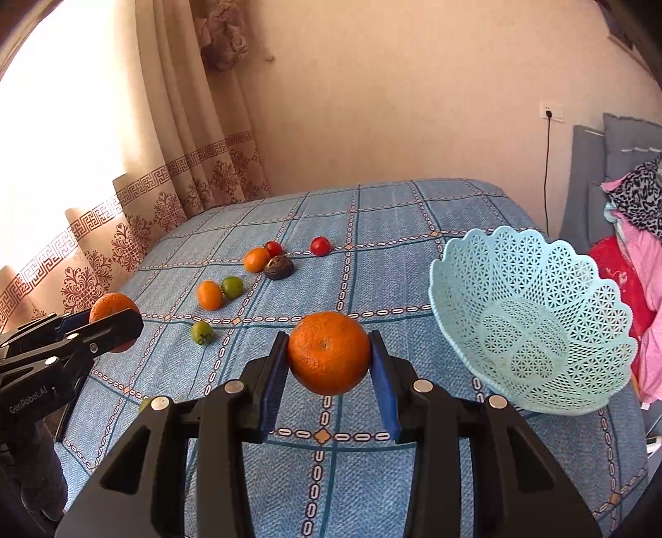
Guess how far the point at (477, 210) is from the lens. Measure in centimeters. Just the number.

36.7

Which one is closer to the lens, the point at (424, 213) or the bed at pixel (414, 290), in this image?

bed at pixel (414, 290)

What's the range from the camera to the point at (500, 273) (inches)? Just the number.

9.2

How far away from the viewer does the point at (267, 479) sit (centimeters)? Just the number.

14.5

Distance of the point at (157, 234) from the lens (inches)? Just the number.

26.0

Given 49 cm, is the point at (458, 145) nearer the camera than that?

no

